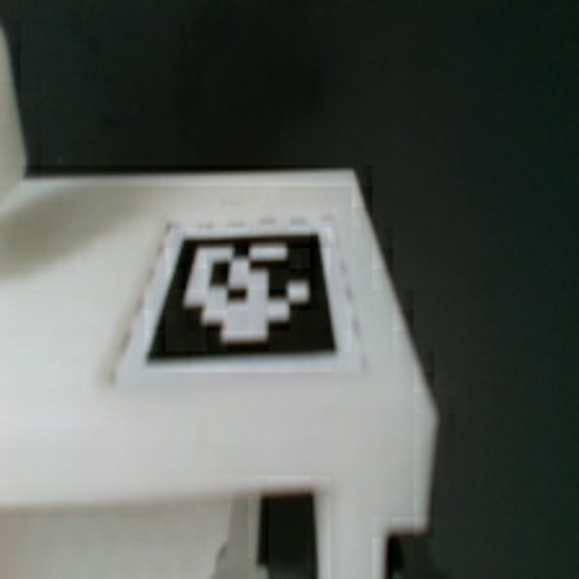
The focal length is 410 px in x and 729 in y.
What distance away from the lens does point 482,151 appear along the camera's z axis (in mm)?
123

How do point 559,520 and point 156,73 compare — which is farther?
point 559,520

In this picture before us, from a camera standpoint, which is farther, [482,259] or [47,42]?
[482,259]

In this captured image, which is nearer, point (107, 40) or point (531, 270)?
point (107, 40)

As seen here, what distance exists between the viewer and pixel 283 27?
112 millimetres

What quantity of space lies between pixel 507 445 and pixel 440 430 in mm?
26

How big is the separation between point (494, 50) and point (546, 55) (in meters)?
0.015

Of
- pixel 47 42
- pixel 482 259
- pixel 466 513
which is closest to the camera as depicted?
pixel 47 42

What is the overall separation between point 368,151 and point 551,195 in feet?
0.192

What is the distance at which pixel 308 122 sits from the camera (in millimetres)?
118

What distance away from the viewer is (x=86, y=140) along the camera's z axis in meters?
0.117

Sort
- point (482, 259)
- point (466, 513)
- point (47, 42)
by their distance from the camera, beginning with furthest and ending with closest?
1. point (466, 513)
2. point (482, 259)
3. point (47, 42)

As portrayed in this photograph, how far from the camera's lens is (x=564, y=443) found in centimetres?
14.9

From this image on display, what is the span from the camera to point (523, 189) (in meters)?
0.126

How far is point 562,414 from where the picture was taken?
146 mm

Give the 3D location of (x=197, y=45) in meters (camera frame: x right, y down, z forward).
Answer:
(-0.026, -0.037, 0.112)

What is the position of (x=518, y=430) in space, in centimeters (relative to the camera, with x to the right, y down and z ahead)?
(8.1, 2.9, 14.7)

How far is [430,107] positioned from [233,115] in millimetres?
57

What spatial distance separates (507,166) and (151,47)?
10.6 cm

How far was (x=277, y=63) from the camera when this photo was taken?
0.114m

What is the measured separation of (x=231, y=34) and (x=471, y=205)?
78 mm

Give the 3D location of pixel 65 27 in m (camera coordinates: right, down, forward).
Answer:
(-0.061, -0.039, 0.110)

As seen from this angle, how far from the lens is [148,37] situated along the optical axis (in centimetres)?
11.2
